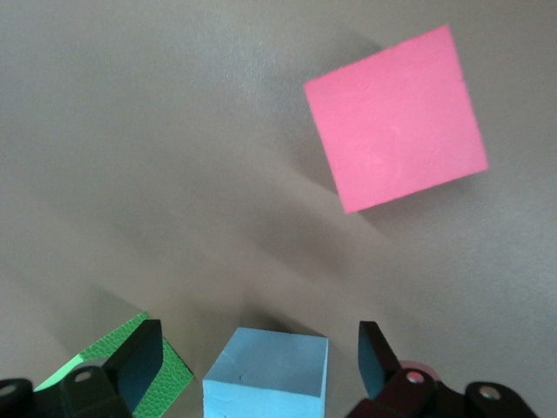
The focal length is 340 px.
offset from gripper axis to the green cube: 64 mm to the left; 53 mm down
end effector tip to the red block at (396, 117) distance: 119 mm
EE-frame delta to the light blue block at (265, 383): 2 mm to the right; 26 mm down; 6 mm forward
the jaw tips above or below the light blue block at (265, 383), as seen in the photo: above
